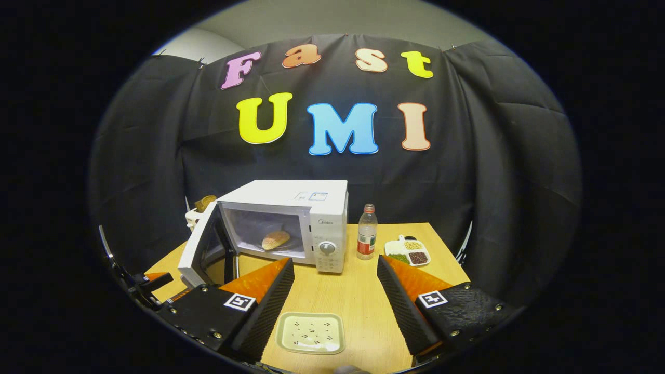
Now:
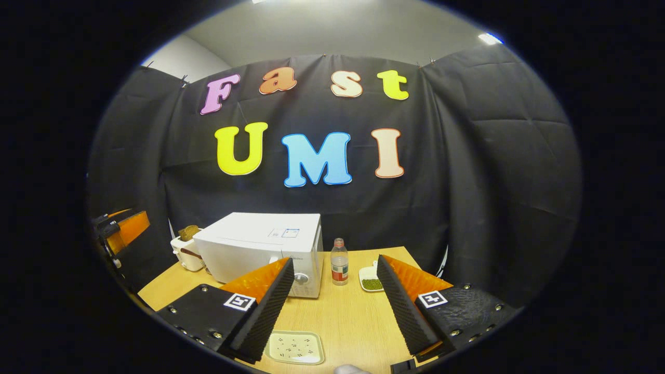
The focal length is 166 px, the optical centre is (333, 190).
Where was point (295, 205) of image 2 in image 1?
[320, 174]
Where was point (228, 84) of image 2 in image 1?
[249, 60]
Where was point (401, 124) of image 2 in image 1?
[427, 101]
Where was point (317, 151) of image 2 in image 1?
[343, 120]
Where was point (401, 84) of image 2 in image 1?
[425, 64]
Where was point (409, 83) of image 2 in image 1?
[432, 64]
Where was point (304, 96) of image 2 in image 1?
[328, 70]
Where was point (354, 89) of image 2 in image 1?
[379, 64]
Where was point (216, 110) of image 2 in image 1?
[237, 84]
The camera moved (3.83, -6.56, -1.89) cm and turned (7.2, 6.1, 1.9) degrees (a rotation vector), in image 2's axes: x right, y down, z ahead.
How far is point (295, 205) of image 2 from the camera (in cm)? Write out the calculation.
Same point in image 1: (320, 174)
Lens distortion: small
With the camera's turn undone = (320, 174) rotated by (-7.2, -6.1, -1.9) degrees = (302, 196)
Parallax in y = 196 - 205 = -9 px, too small to triangulate
Depth ≈ 83.6 cm
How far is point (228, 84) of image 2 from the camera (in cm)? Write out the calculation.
Same point in image 1: (249, 60)
Lens distortion: too large to triangulate
Depth ≈ 70.3 cm
